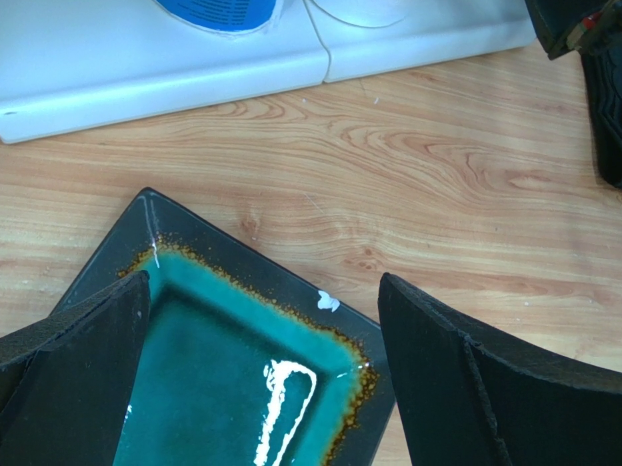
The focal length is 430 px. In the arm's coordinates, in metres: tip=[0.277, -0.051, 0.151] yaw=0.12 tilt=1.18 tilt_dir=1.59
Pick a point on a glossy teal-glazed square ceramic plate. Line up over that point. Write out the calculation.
Glossy teal-glazed square ceramic plate: at (264, 391)
Spot straight below the gripper: (211, 317)
Error right in the picture ≈ 0.036 m
Error up in the picture ≈ -0.045 m
Picture right, in the arm's axes = (cos(yaw), sin(yaw)) = (cos(0.12), sin(0.12)) = (0.993, 0.120)
Picture up, in the arm's axes = (-sin(yaw), cos(yaw)) = (-0.120, 0.993)
Move = error right × picture right + error up × picture up = 0.036 × (0.993, 0.120) + (-0.045) × (-0.120, 0.993) = (0.041, -0.040) m
New position = tip + move = (0.277, -0.051) + (0.041, -0.040) = (0.318, -0.091) m
Distance to move = √(0.041² + (-0.040)²) = 0.057 m
Already lined up (within 0.02 m)? 0.057 ≥ 0.02, so no
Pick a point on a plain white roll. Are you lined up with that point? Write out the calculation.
Plain white roll: at (371, 7)
Spot straight below the gripper: (211, 317)
Error right in the picture ≈ 0.112 m
Error up in the picture ≈ 0.247 m
Picture right, in the arm's axes = (cos(yaw), sin(yaw)) = (cos(0.12), sin(0.12)) = (0.993, 0.120)
Picture up, in the arm's axes = (-sin(yaw), cos(yaw)) = (-0.120, 0.993)
Move = error right × picture right + error up × picture up = 0.112 × (0.993, 0.120) + 0.247 × (-0.120, 0.993) = (0.082, 0.259) m
New position = tip + move = (0.277, -0.051) + (0.082, 0.259) = (0.359, 0.208) m
Distance to move = √(0.082² + 0.259²) = 0.272 m
Lined up (within 0.02 m)? 0.272 ≥ 0.02, so no
